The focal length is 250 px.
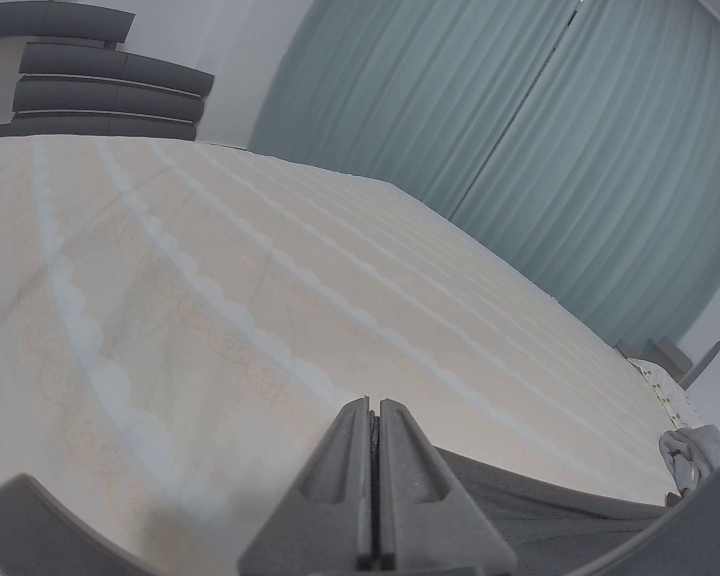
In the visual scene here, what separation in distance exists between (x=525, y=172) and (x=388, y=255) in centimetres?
118.5

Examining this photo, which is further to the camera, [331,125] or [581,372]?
[331,125]

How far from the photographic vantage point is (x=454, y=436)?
14.0cm

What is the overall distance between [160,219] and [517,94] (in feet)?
4.96

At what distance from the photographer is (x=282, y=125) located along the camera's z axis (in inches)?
62.85

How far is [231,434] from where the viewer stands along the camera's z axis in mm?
91

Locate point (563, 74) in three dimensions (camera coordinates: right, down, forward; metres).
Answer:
(1.007, -1.067, 0.774)

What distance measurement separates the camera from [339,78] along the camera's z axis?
4.274 ft

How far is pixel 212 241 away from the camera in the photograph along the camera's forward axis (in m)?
0.18

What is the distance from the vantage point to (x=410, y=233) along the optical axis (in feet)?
1.60

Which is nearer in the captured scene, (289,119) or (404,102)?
(404,102)

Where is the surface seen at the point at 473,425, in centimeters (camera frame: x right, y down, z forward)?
(7.7, 9.6, 15.4)

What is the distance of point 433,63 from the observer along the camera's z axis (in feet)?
3.41

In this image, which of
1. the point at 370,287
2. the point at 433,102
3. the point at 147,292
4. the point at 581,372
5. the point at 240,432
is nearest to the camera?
the point at 240,432

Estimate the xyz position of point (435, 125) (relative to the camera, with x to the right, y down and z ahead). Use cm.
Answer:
(39.4, -86.5, 115.6)

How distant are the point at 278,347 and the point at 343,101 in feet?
5.54

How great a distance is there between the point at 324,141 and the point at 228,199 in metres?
1.50

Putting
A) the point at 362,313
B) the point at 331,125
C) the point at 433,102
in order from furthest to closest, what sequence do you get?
1. the point at 331,125
2. the point at 433,102
3. the point at 362,313

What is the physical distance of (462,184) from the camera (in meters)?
1.20

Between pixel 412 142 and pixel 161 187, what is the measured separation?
4.397 feet

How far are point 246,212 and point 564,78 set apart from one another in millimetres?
1583

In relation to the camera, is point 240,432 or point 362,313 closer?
point 240,432

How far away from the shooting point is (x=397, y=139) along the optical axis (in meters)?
1.27
